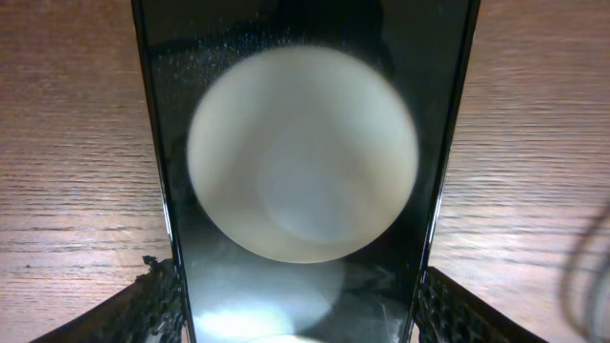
How far are the tips of the gripper jaws from the phone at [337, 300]? In meters, please.
Answer: 0.012 m
